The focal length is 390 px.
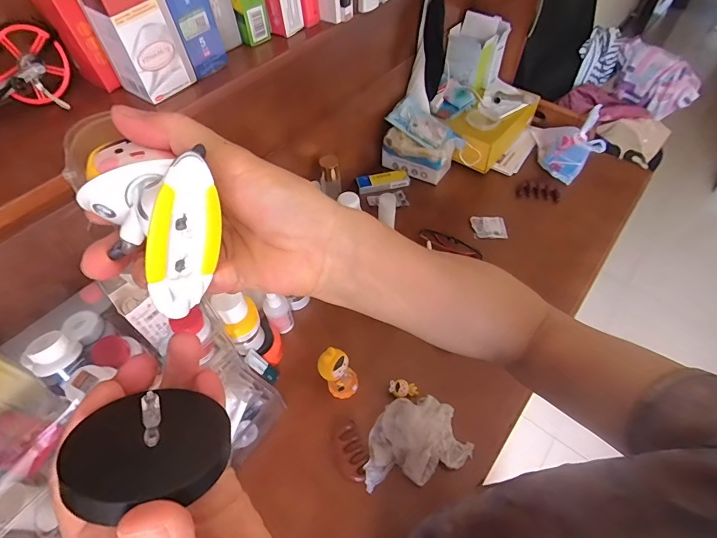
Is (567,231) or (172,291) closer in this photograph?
(172,291)

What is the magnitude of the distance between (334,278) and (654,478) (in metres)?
0.201

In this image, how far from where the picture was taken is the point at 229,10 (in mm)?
419

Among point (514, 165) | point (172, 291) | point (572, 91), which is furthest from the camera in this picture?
point (572, 91)

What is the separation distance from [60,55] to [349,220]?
370 millimetres

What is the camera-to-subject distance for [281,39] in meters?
0.460

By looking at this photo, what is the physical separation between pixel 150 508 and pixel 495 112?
1.074 meters

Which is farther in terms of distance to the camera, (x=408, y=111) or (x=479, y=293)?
(x=408, y=111)

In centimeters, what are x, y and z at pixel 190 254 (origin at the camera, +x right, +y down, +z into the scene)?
(-6.8, -0.6, 15.9)

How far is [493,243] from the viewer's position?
0.884 meters

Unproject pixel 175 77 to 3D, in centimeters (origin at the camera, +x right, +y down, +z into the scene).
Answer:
(-17.6, -18.5, 37.9)

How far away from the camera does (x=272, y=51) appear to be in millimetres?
464

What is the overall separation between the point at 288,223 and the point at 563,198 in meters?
0.938

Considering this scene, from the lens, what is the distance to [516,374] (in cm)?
33.0

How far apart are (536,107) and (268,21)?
870 millimetres

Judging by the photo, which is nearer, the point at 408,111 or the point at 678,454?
the point at 678,454

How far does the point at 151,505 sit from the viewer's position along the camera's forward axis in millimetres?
123

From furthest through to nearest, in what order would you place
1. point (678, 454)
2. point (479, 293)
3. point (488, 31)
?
point (488, 31) → point (479, 293) → point (678, 454)

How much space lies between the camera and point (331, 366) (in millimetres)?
622

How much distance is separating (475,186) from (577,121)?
35.3 cm

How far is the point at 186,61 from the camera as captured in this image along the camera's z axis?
1.254ft

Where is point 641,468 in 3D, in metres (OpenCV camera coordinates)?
(0.154, 0.109, 0.214)

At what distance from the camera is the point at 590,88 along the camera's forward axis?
1337 millimetres
